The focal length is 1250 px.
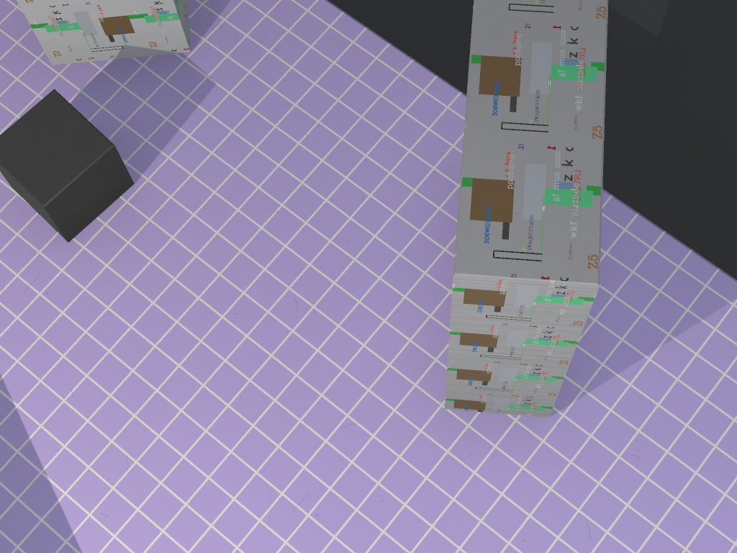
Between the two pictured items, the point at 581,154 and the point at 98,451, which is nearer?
the point at 581,154

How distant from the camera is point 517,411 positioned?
2.237 ft

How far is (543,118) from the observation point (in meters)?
0.518

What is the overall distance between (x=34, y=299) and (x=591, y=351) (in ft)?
1.057

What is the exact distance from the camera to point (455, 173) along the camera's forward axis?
2.438ft

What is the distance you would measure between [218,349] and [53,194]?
0.413ft

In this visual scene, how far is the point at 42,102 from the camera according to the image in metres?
0.711

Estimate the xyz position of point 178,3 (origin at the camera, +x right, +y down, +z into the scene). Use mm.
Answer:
(-113, -162, 744)

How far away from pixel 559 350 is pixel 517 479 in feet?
0.422

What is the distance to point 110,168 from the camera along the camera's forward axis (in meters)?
0.715

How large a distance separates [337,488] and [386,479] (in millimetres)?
27

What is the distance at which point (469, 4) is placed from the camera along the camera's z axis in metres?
1.018

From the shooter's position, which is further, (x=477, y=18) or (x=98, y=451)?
(x=98, y=451)

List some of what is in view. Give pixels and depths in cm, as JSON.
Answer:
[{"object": "box", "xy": [527, 202], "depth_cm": 50.5}]

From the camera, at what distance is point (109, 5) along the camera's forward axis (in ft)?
2.377

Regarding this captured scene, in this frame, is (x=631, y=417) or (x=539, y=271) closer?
(x=539, y=271)

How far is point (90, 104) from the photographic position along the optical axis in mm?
770

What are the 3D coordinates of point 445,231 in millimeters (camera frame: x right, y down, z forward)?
(45, -26, 730)
